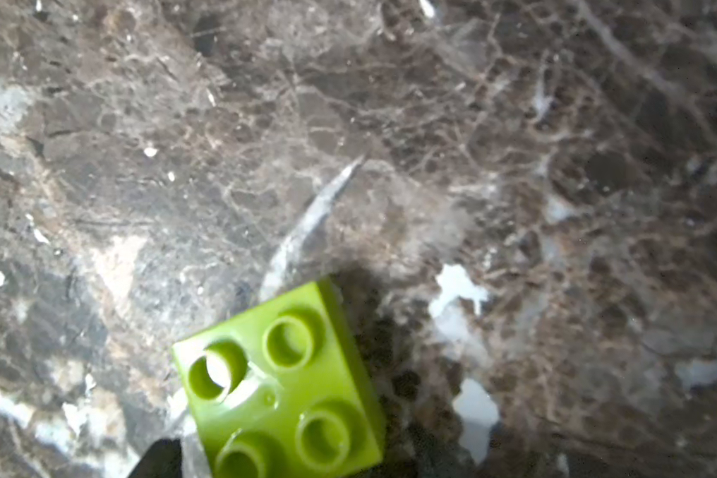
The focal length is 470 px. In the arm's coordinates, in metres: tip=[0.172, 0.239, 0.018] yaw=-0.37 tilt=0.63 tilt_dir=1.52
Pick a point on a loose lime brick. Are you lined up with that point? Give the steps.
Loose lime brick: pixel (275, 397)
Spot straight below the gripper: (295, 457)
Offset right in the image ~ -0.002 m
Offset up in the image ~ 0.013 m
Image right, in the arm's axes = (cos(yaw), sin(yaw)) = (cos(-0.37), sin(-0.37)) = (0.932, -0.362)
Image up, in the arm's axes = (-sin(yaw), cos(yaw)) = (0.362, 0.932)
Move = offset right * image right + offset up * image up = -0.002 * (0.932, -0.362) + 0.013 * (0.362, 0.932) = (0.003, 0.013) m
New position = tip + move = (0.172, 0.239) + (0.003, 0.013) = (0.175, 0.252) m
Distance to move = sqrt(0.003**2 + 0.013**2) = 0.013 m
Lined up (within 0.02 m)? 0.013 < 0.02, so yes
